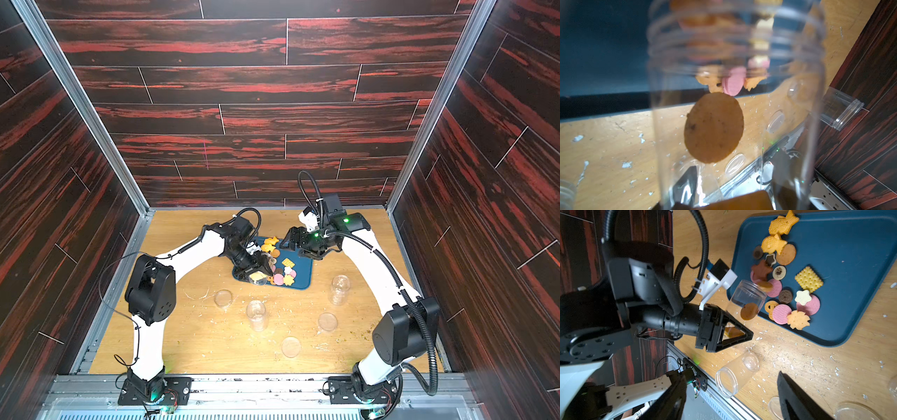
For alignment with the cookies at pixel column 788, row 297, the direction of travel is right.
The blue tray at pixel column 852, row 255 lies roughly 27.5 centimetres from the fingertips.
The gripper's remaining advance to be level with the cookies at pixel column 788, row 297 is 19.4 centimetres.
